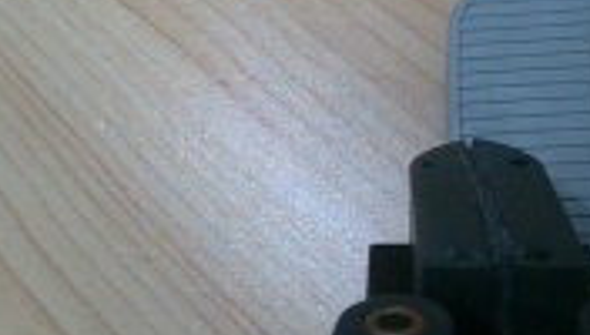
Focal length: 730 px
Along the camera's viewing axis, the ribbed grey pedal at pixel (x=544, y=78) is 12.0 cm out.
Looking through the camera, the spot at (x=239, y=1) is about 15.8 cm away.
The depth of the spot at (x=390, y=329) is 7.1 cm.
Of the spot at (x=564, y=219) and the spot at (x=420, y=122), the lower depth value goes to the spot at (x=564, y=219).
Along the camera's viewing axis, the spot at (x=31, y=45) is 15.7 cm out.
